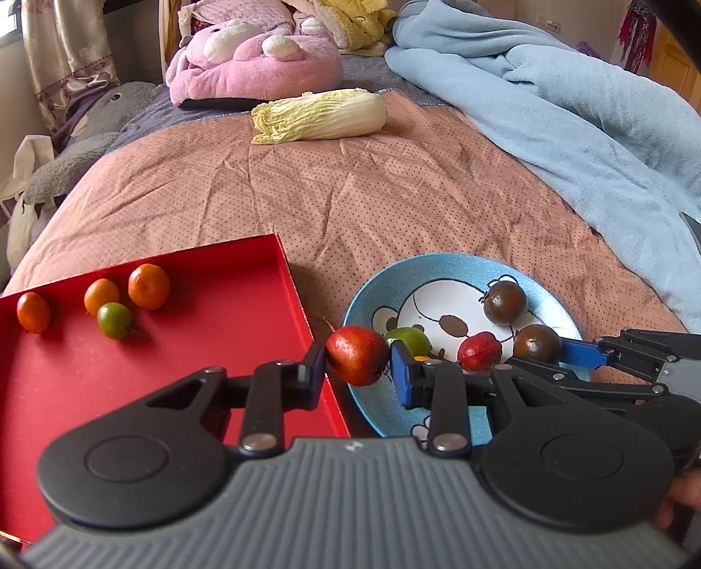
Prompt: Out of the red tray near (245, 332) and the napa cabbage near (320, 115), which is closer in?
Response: the red tray

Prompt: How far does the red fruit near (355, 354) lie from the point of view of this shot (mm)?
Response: approx. 138 mm

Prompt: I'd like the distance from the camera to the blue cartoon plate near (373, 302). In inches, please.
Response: approx. 10.4 in

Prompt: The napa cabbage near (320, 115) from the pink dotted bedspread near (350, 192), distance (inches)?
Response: approx. 6.2 in

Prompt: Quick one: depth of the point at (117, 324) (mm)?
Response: approx. 206 mm

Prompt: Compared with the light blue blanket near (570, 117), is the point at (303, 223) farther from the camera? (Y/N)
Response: N

